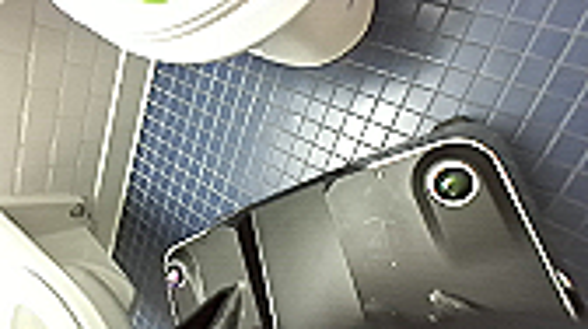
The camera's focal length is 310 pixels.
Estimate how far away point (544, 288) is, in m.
0.331
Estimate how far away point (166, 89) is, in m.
1.015
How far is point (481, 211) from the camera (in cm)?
35.9
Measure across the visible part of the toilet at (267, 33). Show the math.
Physical span ≈ 48.2 cm
Edge pixels: (99, 33), (362, 33)
Span in pixels = 362 − 99 = 263 px
